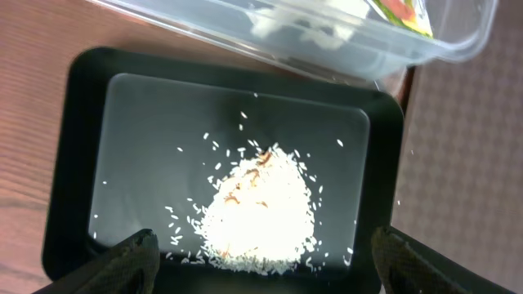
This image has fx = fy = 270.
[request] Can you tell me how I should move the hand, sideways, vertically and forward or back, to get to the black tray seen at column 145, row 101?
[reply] Go 106 mm left, 4 mm up and 163 mm forward.
